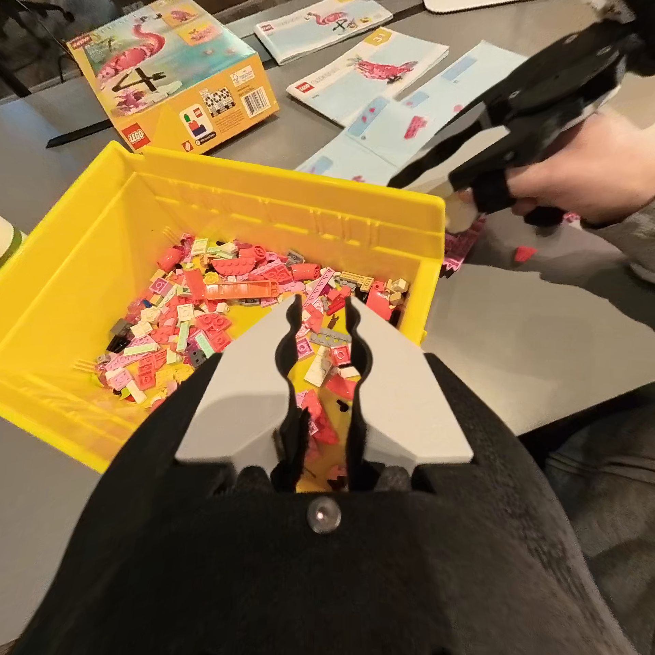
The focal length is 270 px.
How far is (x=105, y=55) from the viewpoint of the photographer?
14.58 inches

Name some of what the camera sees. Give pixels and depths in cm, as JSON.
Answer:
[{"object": "yellow Lego box", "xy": [170, 81], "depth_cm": 32.8}, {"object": "yellow bin", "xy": [117, 227], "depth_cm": 25.3}]

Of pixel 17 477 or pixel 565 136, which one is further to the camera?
pixel 17 477

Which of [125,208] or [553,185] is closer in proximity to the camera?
[553,185]

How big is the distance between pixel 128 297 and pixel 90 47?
401mm

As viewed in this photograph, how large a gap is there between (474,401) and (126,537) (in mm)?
85

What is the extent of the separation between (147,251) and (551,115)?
13.42 inches

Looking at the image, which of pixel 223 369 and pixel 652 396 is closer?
pixel 223 369

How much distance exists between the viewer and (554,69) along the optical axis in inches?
6.67

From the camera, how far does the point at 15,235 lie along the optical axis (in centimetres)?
30.2

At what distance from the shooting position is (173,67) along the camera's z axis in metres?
0.338

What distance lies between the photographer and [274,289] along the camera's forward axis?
26.5 centimetres

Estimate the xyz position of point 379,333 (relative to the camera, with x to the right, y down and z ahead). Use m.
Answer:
(0.020, 0.002, 0.105)

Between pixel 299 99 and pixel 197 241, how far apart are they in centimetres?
25.3

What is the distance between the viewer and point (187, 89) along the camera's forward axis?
31.9 cm

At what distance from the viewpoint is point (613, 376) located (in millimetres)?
216

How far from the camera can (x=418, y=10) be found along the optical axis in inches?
17.04

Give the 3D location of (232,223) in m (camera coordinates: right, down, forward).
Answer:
(-0.093, -0.101, 0.269)
